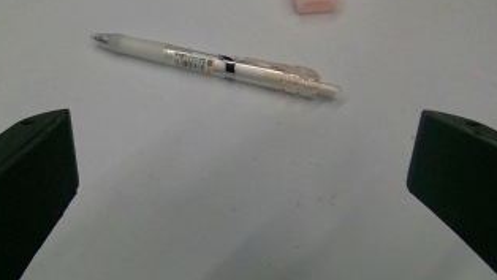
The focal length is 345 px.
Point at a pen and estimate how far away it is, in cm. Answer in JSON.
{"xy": [214, 65], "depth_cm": 18.9}
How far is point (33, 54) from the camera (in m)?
0.222
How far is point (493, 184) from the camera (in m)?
0.071
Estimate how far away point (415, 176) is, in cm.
9.2
